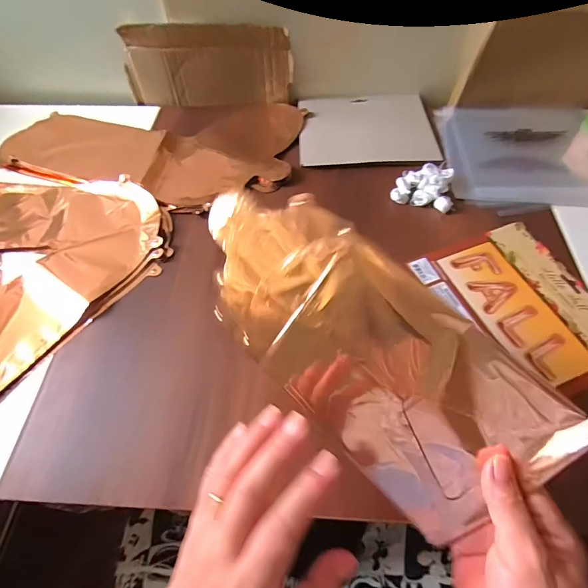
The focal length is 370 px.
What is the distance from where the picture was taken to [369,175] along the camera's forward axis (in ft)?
1.684

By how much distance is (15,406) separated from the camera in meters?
0.353

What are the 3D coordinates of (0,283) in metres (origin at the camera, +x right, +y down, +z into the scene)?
(-0.338, -0.013, 0.432)

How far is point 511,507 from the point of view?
0.217m

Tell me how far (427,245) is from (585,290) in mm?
171

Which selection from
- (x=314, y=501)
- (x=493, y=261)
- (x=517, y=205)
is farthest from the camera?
(x=517, y=205)

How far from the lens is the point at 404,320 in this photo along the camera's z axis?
265 mm

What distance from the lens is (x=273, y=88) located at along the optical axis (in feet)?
1.967

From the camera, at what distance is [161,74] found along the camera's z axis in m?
0.591

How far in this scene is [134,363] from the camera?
0.381 metres

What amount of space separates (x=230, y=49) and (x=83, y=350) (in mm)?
475

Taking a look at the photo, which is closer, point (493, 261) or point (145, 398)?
point (145, 398)

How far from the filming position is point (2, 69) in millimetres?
921

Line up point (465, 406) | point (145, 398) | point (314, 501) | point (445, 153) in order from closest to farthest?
point (314, 501), point (465, 406), point (145, 398), point (445, 153)

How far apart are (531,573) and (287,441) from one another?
14.4 cm

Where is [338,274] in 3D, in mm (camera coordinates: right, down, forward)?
(33, -14, 274)

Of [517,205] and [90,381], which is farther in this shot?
[517,205]

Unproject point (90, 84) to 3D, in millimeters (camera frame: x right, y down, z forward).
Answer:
(-609, -627, 1124)

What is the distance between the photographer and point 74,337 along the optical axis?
0.396m

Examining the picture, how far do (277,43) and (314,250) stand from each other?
1.391 feet

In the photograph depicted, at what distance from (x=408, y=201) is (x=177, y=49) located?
1.363 ft

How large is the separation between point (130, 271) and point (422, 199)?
368 mm

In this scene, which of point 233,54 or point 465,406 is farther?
point 233,54
